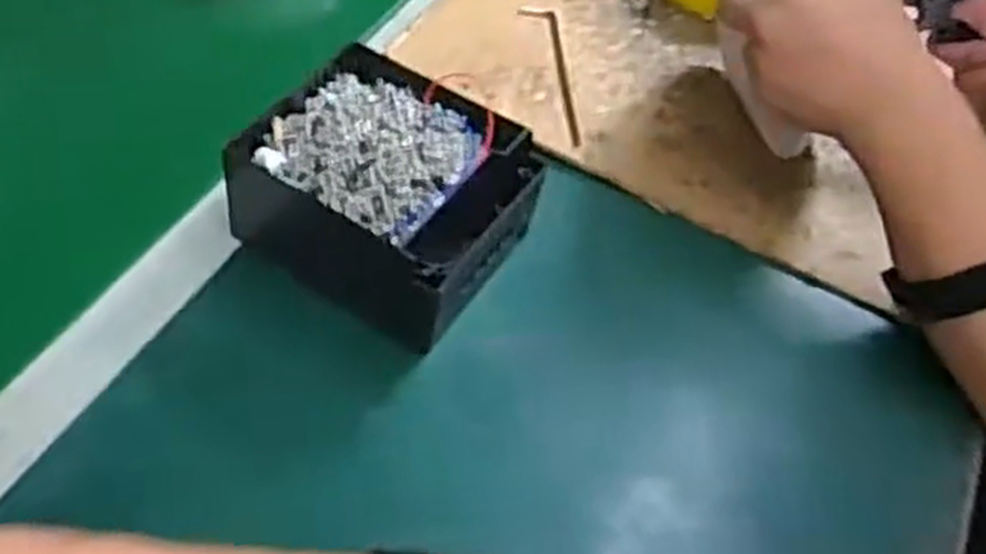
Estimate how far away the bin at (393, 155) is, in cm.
57.3
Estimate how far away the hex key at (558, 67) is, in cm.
70.7
